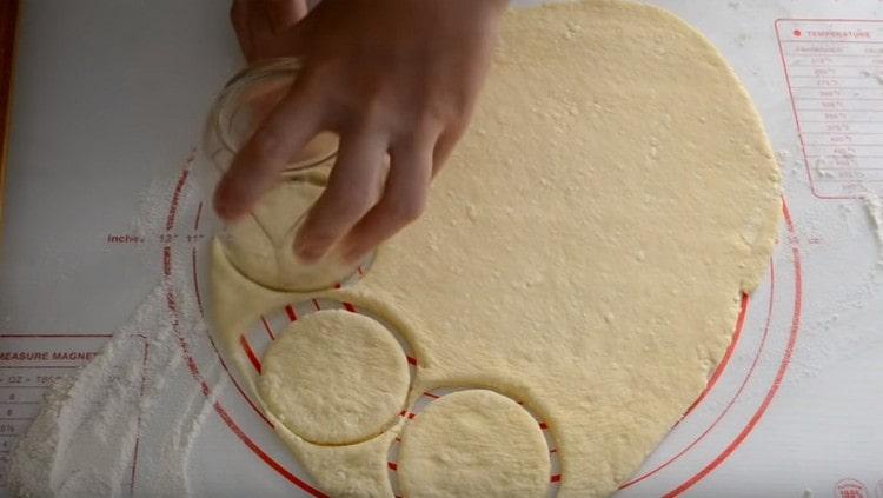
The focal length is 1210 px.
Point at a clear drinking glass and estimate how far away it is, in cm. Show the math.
Pixel: (287, 198)
Opposite edges: (247, 68), (294, 290)
Size in the image = √((294 − 247)² + (290 − 68)²) = 227 px
Real size ≈ 9.8 cm
Distance from the camera = focal length × real size ÷ size in the image = 1210 × 9.8 ÷ 227 = 52.2 cm
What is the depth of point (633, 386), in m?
0.520
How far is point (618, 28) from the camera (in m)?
0.596
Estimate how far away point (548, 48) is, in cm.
58.8
